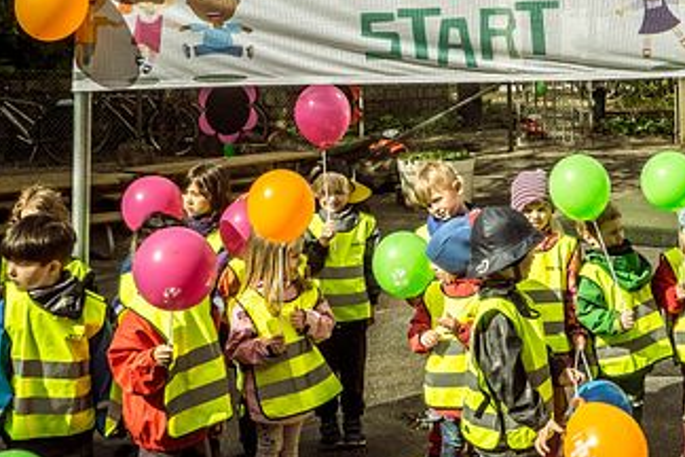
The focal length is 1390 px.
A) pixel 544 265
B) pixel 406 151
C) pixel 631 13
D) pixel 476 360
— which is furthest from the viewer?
pixel 406 151

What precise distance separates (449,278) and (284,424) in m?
0.97

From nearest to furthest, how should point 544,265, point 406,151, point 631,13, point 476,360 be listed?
point 476,360 < point 544,265 < point 631,13 < point 406,151

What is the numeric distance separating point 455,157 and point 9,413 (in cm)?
1215

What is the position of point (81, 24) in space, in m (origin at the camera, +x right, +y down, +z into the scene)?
(-1.49, -1.17, 8.33)

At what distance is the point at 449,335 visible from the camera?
5796mm

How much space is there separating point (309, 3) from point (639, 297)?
310cm

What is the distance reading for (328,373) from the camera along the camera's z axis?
621cm

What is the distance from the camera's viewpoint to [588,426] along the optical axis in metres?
4.86

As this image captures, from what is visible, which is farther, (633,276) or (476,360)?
(633,276)

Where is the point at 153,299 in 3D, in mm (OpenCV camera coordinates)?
(-665, 254, 5066)

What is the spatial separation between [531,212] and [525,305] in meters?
1.05

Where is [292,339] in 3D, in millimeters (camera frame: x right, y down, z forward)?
(-210, 478, 6048)

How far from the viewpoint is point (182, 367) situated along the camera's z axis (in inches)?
212

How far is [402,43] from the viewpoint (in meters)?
8.27

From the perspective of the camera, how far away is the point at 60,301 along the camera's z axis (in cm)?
546

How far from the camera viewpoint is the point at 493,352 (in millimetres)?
5085

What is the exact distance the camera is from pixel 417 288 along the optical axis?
20.0 ft

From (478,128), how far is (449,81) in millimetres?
18422

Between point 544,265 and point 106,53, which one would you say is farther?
point 106,53

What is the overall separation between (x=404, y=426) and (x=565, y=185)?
7.93 ft

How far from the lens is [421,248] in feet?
20.0

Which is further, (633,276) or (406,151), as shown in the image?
(406,151)
